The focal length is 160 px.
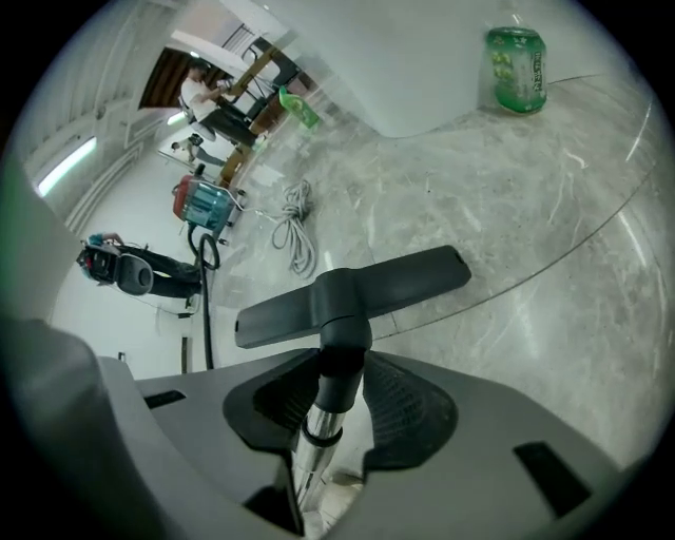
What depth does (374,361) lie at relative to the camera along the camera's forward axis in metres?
0.09

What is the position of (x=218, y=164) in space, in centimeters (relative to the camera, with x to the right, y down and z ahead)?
(-335.1, -295.1, 316.9)

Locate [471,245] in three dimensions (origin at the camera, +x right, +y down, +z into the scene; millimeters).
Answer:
(152, -32, 156)

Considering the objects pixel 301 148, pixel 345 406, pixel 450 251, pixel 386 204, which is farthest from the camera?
pixel 301 148

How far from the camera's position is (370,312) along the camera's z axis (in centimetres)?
12.2

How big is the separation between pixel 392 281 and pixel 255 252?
0.54m

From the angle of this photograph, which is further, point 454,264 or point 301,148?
point 301,148

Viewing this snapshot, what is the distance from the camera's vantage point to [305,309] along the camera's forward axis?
13.2cm

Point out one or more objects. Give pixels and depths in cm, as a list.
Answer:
- nozzle (359,291): 12.4 cm

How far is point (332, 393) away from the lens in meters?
0.11

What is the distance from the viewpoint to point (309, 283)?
30.7 centimetres

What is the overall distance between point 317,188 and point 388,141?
0.20 metres

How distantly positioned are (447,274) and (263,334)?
181 mm

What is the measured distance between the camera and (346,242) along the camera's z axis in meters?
0.28

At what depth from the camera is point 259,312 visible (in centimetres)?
15.3

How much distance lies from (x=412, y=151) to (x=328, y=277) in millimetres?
289

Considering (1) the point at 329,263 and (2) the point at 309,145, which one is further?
(2) the point at 309,145

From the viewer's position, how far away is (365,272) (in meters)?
0.13
